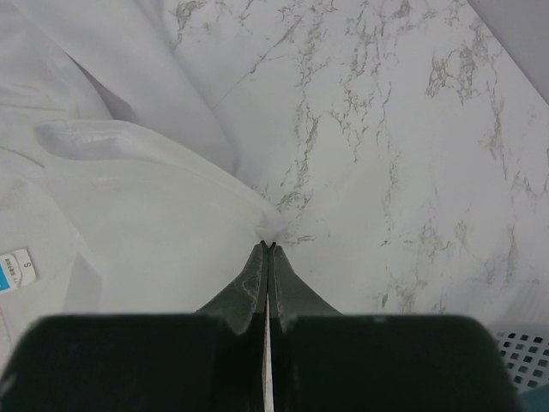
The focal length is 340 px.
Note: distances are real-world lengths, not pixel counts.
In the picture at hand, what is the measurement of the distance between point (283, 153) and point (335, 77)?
0.316 feet

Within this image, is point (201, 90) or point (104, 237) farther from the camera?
point (201, 90)

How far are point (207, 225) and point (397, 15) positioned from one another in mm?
302

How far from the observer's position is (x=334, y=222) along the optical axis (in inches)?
12.33

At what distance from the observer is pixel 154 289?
0.265 meters

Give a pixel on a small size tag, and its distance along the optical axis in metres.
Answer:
(15, 267), 0.229 metres

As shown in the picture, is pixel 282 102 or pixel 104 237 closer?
pixel 104 237

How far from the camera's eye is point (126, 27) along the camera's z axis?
24.0cm

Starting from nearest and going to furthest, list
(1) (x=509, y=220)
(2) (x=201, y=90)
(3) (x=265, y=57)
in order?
1. (2) (x=201, y=90)
2. (3) (x=265, y=57)
3. (1) (x=509, y=220)

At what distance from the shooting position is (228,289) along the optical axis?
94 millimetres

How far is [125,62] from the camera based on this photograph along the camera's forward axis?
0.794 feet

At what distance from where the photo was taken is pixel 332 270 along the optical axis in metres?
0.309

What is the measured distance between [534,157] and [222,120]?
39.1cm

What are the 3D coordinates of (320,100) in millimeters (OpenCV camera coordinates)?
(45, -100, 318)

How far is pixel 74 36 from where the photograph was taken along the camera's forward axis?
9.15 inches

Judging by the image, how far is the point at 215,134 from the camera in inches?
10.75

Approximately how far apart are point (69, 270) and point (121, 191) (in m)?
0.067

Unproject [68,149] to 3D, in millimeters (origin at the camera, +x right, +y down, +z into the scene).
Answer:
(-148, -41, 241)
